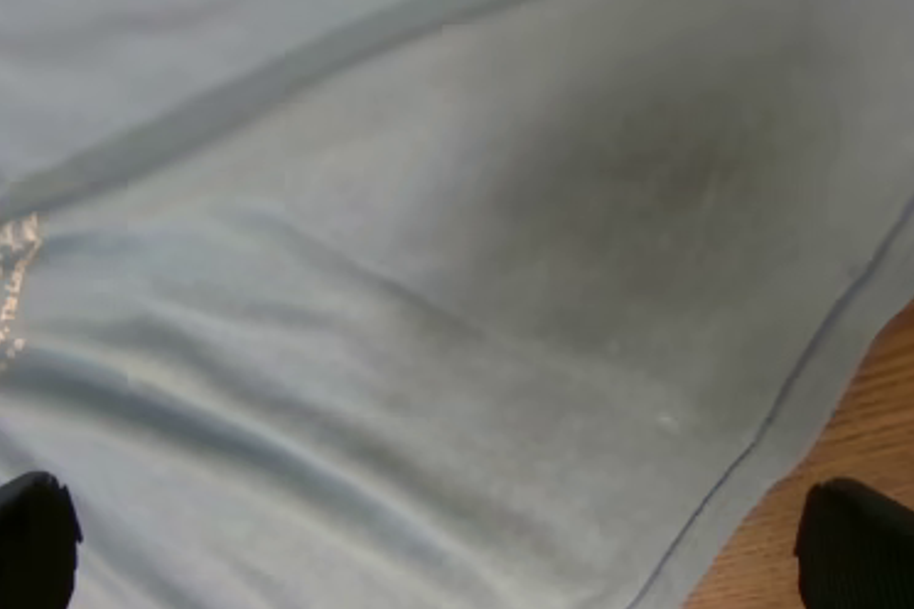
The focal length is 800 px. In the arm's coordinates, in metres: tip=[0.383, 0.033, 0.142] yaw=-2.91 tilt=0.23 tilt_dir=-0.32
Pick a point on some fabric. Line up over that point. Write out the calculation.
Fabric: at (347, 192)
Going straight down, the gripper lands at: (540, 195)
Offset right in the image ≈ -0.059 m
Offset up in the image ≈ -0.003 m
Image right, in the arm's axes = (cos(yaw), sin(yaw)) = (cos(-2.91), sin(-2.91)) = (-0.973, -0.230)
Image up, in the arm's axes = (-sin(yaw), cos(yaw)) = (0.230, -0.973)
Move = offset right * image right + offset up * image up = -0.059 * (-0.973, -0.230) + (-0.003) * (0.230, -0.973) = (0.057, 0.016) m
New position = tip + move = (0.383, 0.033) + (0.057, 0.016) = (0.440, 0.049) m
Distance to move = sqrt(0.057^2 + 0.016^2) = 0.059 m
Lined up to begin with (within 0.02 m)? 0.059 >= 0.02, so no
